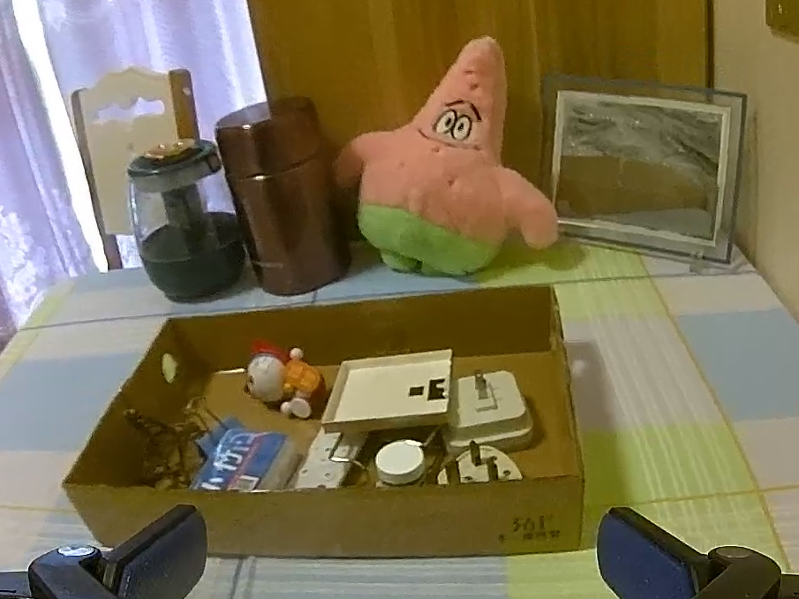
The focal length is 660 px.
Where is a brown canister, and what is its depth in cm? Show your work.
Pixel: (290, 196)
Opposite edges: (262, 102), (314, 291)
Apparent size = sqrt((314 - 262)^2 + (291 - 102)^2) = 196 px
Actual size: about 20.7 cm
Distance from the camera = focal length * actual size / apparent size = 660 * 20.7 / 196 = 69.7 cm
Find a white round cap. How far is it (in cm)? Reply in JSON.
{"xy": [402, 458], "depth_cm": 42.4}
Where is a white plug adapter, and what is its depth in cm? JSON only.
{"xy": [493, 408], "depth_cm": 45.6}
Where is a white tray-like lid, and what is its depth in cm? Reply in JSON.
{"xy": [389, 396], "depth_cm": 48.6}
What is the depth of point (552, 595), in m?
0.359
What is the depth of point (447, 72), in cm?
66.4
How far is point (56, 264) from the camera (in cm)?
174.8
